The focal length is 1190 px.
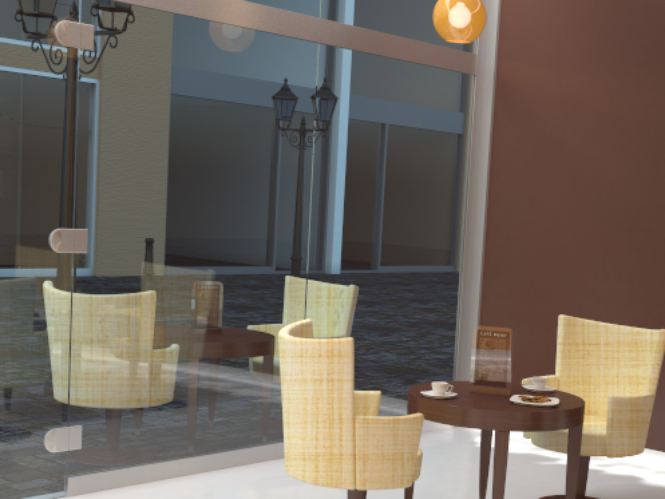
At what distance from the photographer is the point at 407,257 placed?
794cm

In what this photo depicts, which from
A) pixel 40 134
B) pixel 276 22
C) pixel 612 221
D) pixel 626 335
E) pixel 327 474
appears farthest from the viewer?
pixel 612 221

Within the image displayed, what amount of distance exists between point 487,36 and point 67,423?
13.4 ft

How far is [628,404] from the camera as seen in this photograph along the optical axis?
19.5 ft

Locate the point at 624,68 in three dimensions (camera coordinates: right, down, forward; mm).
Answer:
(1891, -1175, 7639)

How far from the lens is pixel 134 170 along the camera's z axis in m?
6.32

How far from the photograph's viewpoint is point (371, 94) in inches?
298

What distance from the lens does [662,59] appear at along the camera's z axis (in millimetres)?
7438

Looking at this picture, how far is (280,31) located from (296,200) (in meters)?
0.97

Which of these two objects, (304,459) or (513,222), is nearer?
(304,459)

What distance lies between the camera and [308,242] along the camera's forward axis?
7261 mm

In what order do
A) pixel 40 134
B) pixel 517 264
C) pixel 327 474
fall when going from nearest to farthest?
pixel 327 474
pixel 40 134
pixel 517 264

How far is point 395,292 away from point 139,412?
2119 millimetres

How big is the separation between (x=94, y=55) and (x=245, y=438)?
2.34 metres

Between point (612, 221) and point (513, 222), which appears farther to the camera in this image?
point (513, 222)

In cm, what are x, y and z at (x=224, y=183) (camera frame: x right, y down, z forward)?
(-59, -36, 675)

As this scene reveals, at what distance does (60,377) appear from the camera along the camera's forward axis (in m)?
6.08

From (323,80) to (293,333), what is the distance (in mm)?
2232

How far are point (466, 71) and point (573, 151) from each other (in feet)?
3.12

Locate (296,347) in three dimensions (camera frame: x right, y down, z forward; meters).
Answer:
(-0.15, 0.42, 5.15)

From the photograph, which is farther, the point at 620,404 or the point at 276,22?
the point at 276,22

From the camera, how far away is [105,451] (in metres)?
6.30

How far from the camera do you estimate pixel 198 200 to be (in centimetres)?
663
